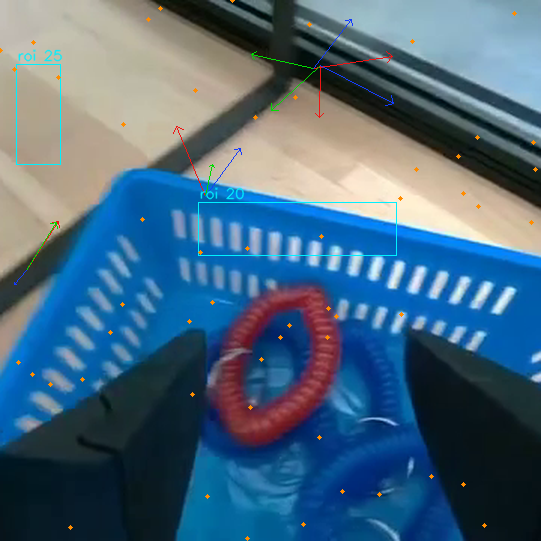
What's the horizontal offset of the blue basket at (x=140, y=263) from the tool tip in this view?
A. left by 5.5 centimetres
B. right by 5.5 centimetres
A.

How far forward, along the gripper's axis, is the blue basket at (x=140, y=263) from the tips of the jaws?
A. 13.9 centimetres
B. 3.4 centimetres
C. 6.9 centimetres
C.

